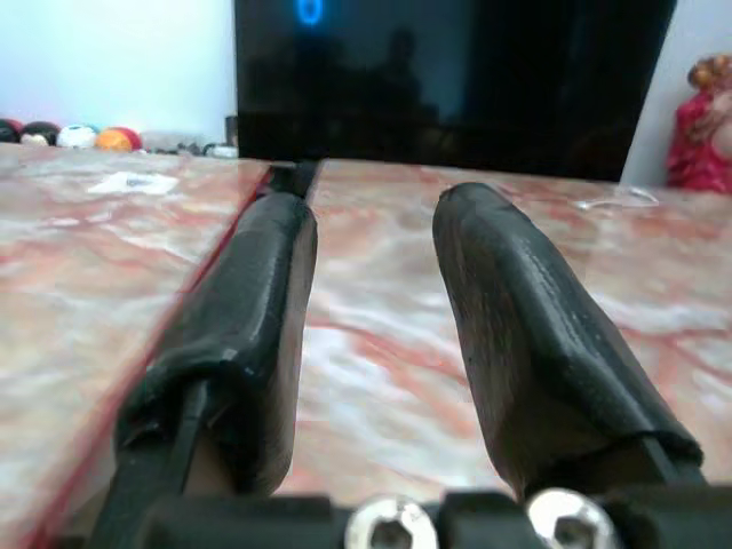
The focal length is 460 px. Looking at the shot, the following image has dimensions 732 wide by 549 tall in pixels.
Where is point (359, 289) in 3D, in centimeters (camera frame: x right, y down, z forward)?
(-0.5, 1.9, 42.0)

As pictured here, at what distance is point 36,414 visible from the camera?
266 mm

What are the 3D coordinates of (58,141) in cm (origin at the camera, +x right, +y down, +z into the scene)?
(-72.5, -30.1, 109.9)

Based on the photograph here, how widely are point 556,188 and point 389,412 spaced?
2.164 ft

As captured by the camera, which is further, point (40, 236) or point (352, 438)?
point (40, 236)

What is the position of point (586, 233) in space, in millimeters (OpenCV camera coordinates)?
(287, -45, 602)

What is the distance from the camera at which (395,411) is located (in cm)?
29.0

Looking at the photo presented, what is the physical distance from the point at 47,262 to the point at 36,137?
0.884 m

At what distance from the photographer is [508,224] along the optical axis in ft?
0.244

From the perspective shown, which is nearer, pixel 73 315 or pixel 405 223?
pixel 73 315

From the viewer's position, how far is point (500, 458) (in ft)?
0.249

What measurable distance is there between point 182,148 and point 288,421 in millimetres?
1204

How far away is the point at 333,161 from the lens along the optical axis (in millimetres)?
839

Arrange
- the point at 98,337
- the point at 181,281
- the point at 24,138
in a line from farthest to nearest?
the point at 24,138
the point at 181,281
the point at 98,337

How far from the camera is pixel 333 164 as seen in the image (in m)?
0.837

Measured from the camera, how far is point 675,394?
12.56 inches

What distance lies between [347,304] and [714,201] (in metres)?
0.786

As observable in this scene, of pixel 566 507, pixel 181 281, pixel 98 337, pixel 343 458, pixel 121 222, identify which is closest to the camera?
pixel 566 507

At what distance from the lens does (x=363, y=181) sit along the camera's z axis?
2.573 feet

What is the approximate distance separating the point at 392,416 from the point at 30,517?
0.186 metres

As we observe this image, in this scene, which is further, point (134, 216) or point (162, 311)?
point (134, 216)

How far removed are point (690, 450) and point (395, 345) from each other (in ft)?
0.946

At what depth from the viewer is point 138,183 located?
0.655 m
